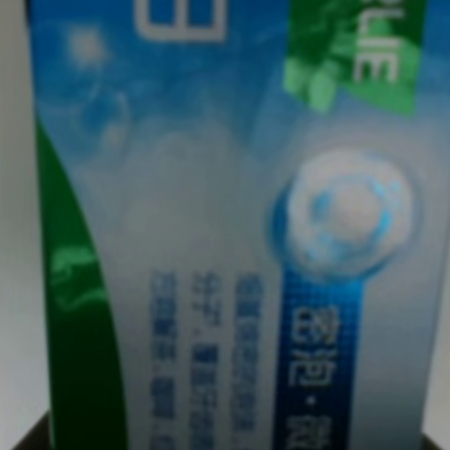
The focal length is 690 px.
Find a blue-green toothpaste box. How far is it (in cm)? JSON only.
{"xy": [250, 116], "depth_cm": 7.1}
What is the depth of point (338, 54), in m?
0.069
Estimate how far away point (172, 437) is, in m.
0.082
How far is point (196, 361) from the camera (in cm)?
7.9
